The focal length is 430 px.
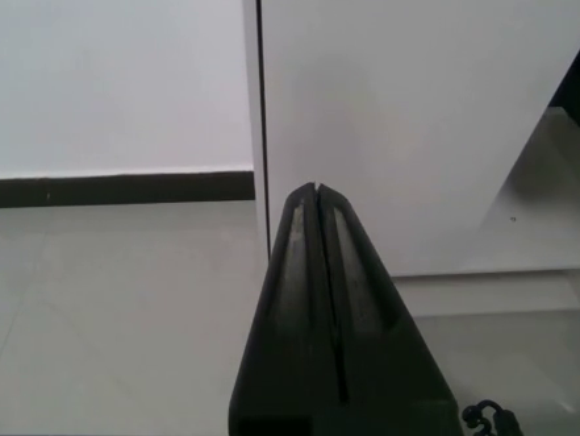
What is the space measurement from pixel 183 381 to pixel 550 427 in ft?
1.432

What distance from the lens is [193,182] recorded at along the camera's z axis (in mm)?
640

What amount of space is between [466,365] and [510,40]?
1.348 ft

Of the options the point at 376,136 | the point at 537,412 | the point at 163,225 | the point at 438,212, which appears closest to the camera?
the point at 376,136

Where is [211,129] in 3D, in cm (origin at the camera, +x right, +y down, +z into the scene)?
(-10.9, -12.1, 58.5)

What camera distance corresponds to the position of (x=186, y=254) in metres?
0.616

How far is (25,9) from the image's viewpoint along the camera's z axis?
17.95 inches

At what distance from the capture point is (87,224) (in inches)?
25.36

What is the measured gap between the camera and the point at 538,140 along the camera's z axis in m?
0.590

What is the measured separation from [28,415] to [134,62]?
43.6cm

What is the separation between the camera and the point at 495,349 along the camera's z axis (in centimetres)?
55.1

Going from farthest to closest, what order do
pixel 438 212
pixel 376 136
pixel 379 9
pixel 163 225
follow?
pixel 163 225 > pixel 438 212 > pixel 376 136 > pixel 379 9

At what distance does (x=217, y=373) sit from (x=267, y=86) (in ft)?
1.233

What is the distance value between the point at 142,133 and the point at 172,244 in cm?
16.3

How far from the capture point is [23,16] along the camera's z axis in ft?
1.514

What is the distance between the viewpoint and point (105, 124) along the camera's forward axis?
570 mm

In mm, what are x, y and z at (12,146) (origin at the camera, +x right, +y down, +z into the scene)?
(-391, -100, 587)

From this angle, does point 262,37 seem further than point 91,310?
No

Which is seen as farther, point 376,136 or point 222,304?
point 222,304

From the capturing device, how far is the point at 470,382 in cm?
52.7

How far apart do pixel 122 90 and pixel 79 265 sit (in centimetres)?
25.7

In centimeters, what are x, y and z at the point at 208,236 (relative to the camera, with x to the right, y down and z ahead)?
(-12.2, 2.7, 63.3)

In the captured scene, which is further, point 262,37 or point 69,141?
point 69,141
